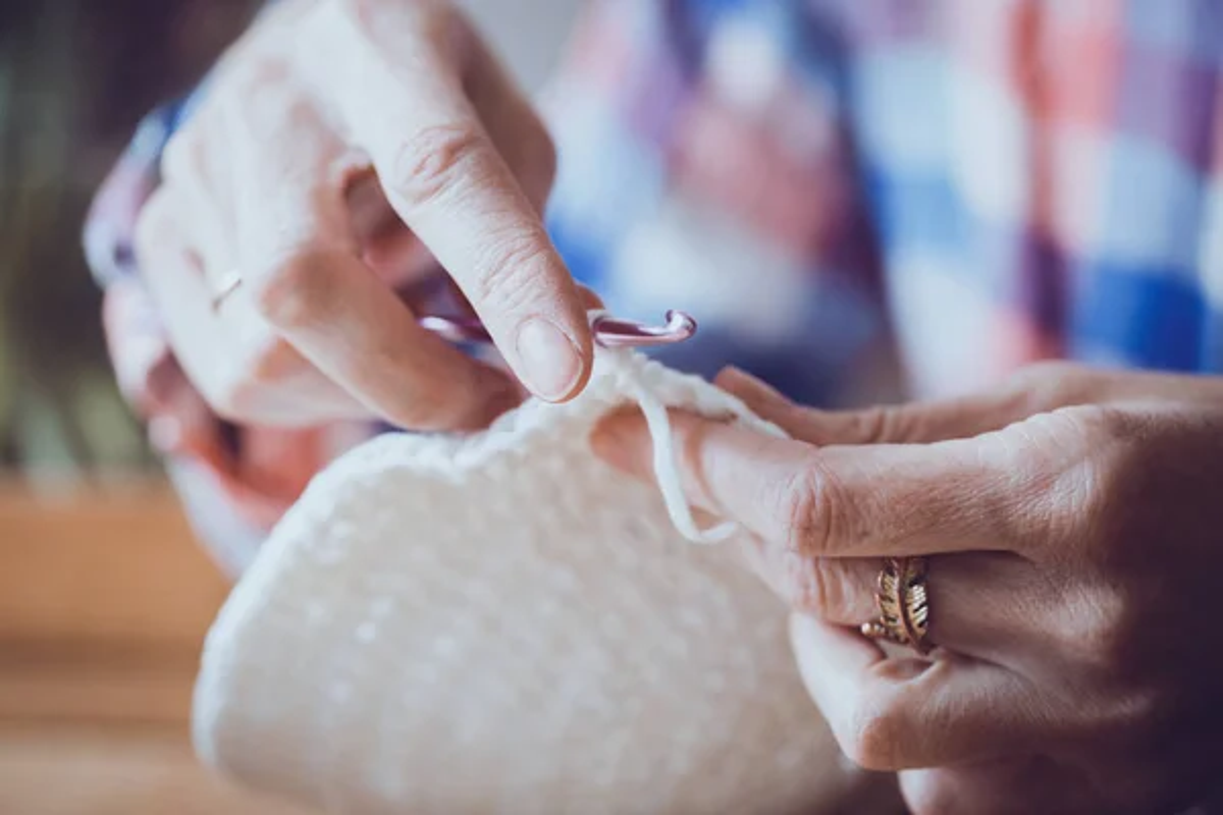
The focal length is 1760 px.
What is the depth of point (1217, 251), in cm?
45.3
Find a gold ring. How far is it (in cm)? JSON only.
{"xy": [901, 606], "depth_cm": 32.1}
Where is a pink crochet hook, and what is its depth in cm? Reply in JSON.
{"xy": [598, 327], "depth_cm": 31.5}
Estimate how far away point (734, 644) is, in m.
0.366
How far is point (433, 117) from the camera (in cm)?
33.2
